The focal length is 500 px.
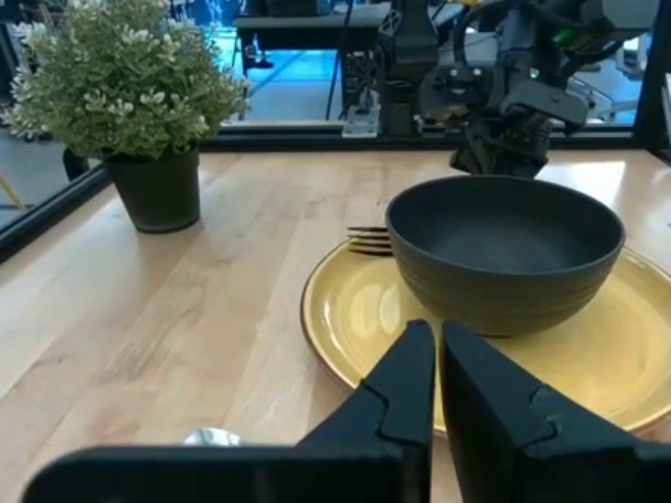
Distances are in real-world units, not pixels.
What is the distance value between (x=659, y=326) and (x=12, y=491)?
39.3cm

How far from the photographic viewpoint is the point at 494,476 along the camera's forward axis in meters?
0.06

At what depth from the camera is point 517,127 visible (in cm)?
39.7

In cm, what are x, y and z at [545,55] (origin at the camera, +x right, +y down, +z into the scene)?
(18.3, -17.1, 41.3)

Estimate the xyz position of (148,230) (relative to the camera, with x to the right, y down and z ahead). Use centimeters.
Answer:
(-18.6, -2.0, 52.1)

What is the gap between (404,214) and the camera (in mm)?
361

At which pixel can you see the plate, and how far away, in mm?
(650,340), 305 mm

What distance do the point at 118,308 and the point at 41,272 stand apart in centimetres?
11.1

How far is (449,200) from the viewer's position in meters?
0.39

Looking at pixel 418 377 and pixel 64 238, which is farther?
pixel 64 238

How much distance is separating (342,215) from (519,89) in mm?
230

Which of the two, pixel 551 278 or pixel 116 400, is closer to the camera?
pixel 551 278

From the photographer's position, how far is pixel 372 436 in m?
0.06

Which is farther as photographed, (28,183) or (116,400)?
(28,183)

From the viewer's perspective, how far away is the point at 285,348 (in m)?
0.34

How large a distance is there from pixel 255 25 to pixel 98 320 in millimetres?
921

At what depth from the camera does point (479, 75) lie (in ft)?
1.35

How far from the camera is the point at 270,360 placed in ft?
1.10
